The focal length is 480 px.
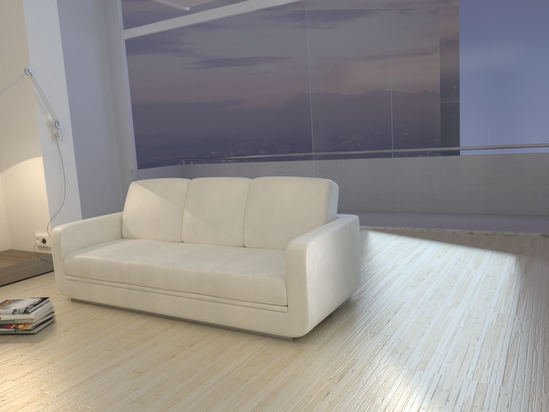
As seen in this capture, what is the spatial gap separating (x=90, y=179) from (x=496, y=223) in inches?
218

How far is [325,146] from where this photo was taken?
577cm

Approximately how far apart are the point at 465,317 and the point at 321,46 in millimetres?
3811

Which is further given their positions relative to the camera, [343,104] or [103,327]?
[343,104]

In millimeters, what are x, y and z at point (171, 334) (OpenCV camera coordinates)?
(-615, 769, 2847)

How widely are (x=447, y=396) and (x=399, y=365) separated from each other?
1.06 feet

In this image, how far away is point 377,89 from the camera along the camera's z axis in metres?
5.35

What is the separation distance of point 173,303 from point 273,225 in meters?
0.83

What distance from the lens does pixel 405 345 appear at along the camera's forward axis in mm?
2512

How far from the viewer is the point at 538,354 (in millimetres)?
2331

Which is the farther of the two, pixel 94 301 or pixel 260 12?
pixel 260 12

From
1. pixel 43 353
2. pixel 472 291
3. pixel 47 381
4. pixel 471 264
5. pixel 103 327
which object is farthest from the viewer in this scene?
pixel 471 264

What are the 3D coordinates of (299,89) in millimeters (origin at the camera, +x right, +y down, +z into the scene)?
(582, -2709, 11097)

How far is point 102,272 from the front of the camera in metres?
3.32

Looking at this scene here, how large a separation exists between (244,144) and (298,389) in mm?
9223

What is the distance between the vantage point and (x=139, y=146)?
1065cm

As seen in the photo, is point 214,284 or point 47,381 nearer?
point 47,381

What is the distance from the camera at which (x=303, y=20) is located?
35.8ft

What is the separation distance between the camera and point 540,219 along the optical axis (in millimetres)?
4729

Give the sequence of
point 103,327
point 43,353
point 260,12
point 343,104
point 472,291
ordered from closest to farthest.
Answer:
1. point 43,353
2. point 103,327
3. point 472,291
4. point 343,104
5. point 260,12

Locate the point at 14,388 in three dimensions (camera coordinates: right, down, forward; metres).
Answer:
(-1.26, 0.88, 2.30)

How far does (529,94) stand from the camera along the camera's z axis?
4617 millimetres

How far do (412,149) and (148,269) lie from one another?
3.36 m
